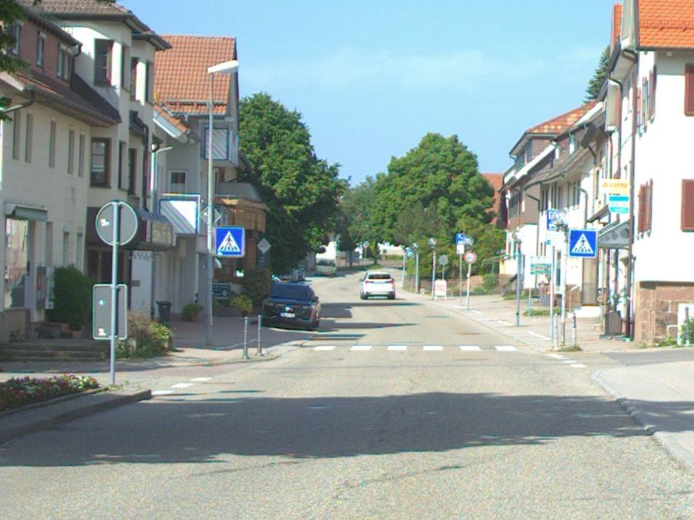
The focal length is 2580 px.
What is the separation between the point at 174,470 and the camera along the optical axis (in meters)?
22.9

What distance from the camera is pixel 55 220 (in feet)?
198

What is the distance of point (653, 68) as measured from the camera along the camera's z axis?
78595 millimetres

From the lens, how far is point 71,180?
6354cm

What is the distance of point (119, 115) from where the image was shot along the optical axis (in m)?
67.0

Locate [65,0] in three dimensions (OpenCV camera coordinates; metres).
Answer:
(-2.37, -2.17, 21.89)

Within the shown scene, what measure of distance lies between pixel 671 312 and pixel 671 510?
2015 inches

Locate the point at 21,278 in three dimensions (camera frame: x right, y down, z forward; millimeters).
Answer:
(-7311, 413, 58350)

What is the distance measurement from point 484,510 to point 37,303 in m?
41.2

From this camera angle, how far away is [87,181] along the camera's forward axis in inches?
2601

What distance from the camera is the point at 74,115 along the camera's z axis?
63808 mm

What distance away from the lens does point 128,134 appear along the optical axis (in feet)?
235

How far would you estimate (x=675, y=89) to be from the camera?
68.0 m

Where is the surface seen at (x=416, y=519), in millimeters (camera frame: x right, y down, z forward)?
(484, 1817, 18102)

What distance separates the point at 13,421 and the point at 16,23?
708 cm
